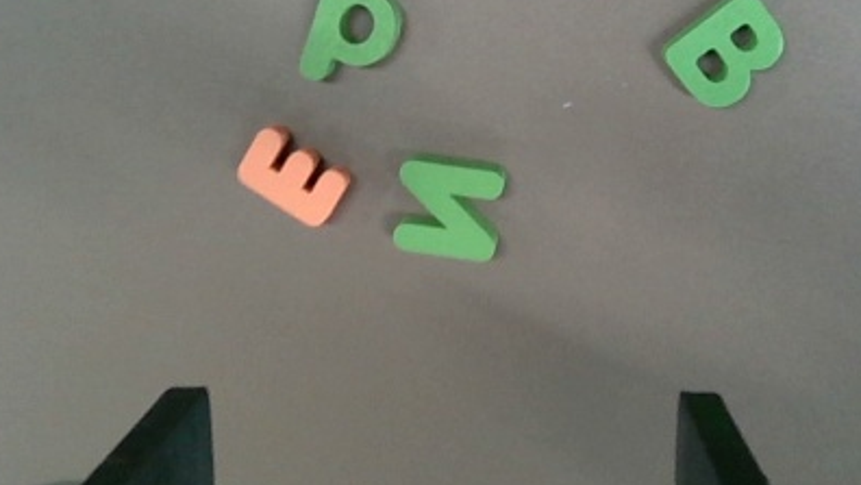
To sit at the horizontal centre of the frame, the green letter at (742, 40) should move left.
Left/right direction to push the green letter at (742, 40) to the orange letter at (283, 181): left.
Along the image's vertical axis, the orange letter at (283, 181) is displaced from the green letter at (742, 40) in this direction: down.
